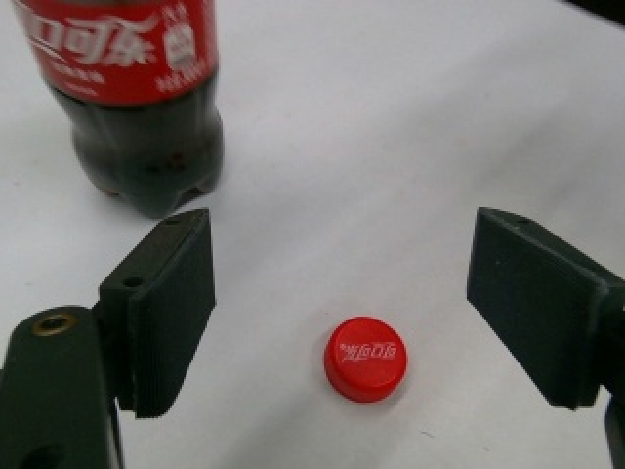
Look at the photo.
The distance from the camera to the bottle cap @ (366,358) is 0.16 m.
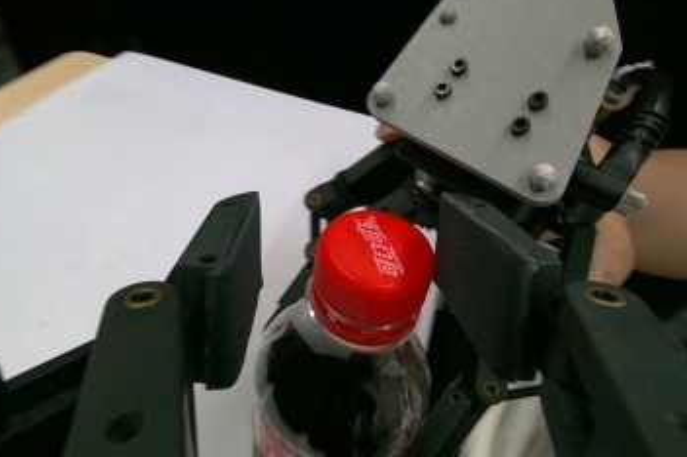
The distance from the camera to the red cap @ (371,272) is 0.10 m.
